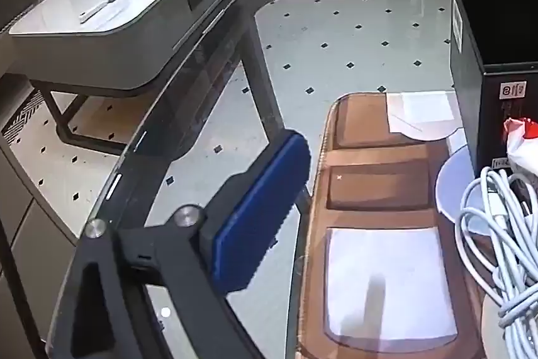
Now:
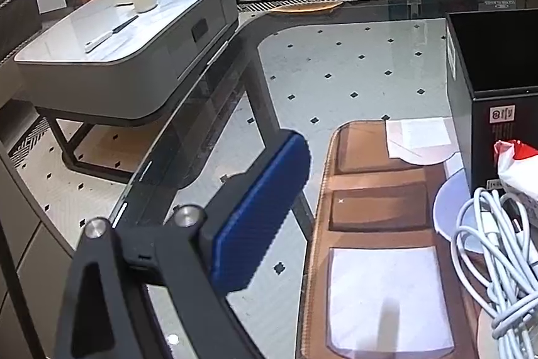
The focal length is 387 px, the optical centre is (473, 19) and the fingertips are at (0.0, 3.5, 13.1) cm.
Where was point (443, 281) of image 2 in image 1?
[446, 264]
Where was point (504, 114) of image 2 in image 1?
[515, 91]
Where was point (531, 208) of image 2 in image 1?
out of view
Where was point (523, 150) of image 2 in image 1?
[533, 128]
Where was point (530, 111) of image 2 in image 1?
out of view
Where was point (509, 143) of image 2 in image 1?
[520, 121]
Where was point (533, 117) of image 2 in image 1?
out of view
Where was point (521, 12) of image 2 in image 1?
out of view
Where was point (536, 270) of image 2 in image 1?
out of view
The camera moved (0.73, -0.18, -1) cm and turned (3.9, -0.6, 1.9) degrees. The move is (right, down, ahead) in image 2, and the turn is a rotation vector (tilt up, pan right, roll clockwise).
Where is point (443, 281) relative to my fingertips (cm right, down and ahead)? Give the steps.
In image 1: (446, 264)
Lens distortion: too large to triangulate
Depth ≈ 15.9 cm
Right of the camera ≈ -1.5 cm
Down from the camera ≈ 12.9 cm
Offset = (right, down, depth) - fingertips = (-1.5, 12.9, 15.9) - (0.0, 3.5, 13.1) = (-1.5, 9.4, 2.8) cm
Between the fingers? no
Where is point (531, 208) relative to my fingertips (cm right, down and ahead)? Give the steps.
In image 1: out of view, so can't triangulate
Depth ≈ 16.9 cm
Right of the camera ≈ 2.8 cm
Down from the camera ≈ 9.1 cm
Offset = (right, down, depth) - fingertips = (2.8, 9.1, 16.9) - (0.0, 3.5, 13.1) = (2.8, 5.6, 3.8) cm
Between the fingers? no
